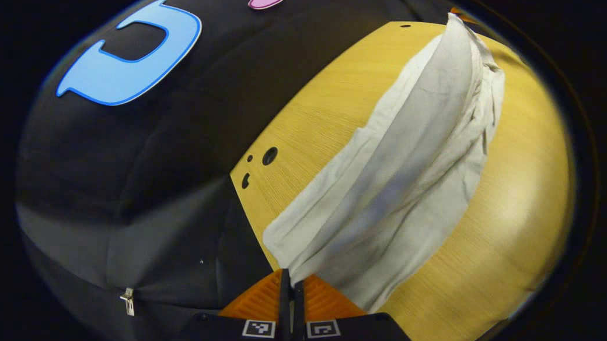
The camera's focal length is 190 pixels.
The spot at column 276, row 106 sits 54.7 cm from the camera.
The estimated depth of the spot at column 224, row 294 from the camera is 40.9 cm.
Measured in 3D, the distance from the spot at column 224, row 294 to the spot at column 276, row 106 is 68.3 cm.
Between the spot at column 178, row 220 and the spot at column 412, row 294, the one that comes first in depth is the spot at column 412, row 294.
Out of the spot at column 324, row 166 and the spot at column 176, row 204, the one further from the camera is the spot at column 176, row 204.
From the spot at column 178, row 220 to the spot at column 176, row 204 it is 5.2 cm.
